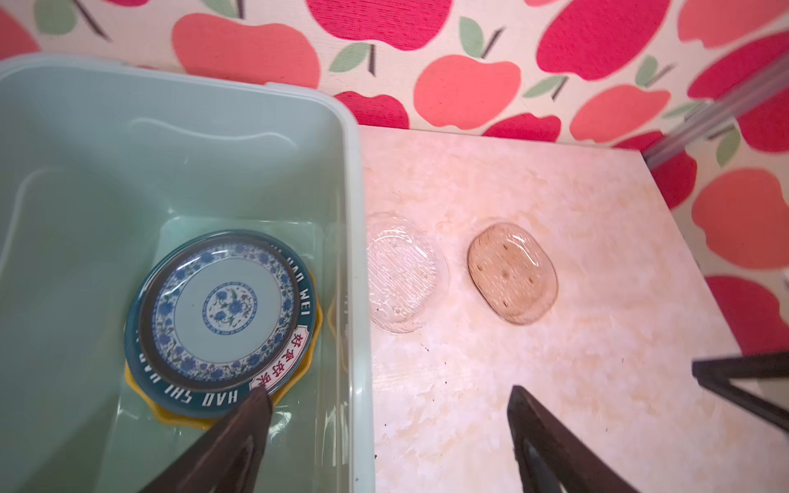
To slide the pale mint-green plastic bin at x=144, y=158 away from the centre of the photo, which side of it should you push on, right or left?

right

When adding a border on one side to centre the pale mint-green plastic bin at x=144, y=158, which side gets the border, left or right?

left

